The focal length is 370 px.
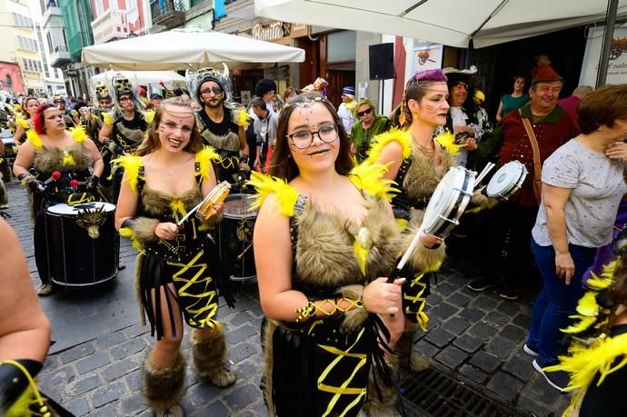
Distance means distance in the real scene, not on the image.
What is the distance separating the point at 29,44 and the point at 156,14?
6249 centimetres

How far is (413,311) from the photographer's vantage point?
2.64 m

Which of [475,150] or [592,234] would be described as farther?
[475,150]

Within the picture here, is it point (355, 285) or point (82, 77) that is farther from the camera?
point (82, 77)

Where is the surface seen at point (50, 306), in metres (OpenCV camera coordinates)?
(-2.93, 1.09, 4.08)

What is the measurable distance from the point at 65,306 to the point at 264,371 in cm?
332

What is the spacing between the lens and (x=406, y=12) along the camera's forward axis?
367 cm

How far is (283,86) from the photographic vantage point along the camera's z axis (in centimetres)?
1309

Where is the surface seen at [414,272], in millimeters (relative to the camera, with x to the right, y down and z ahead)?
(621, 390, 2244)

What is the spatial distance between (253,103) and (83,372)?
610cm

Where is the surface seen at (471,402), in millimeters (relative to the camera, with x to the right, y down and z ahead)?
(1183, 1459, 2748)

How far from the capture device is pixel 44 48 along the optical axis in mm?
79438

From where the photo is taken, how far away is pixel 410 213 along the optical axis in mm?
2680

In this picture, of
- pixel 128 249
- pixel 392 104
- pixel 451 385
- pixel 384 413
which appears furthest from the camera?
pixel 392 104

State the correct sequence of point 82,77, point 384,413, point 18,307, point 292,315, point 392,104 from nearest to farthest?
point 18,307, point 292,315, point 384,413, point 392,104, point 82,77

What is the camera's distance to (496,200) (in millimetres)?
1972

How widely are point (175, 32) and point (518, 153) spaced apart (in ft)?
20.3

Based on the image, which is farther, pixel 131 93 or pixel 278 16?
pixel 131 93

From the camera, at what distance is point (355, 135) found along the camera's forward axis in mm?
6051

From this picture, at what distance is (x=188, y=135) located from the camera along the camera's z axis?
8.40 feet

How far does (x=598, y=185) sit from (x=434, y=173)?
3.42 ft

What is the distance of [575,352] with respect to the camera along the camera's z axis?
5.32 ft

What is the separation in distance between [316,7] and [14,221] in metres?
7.08
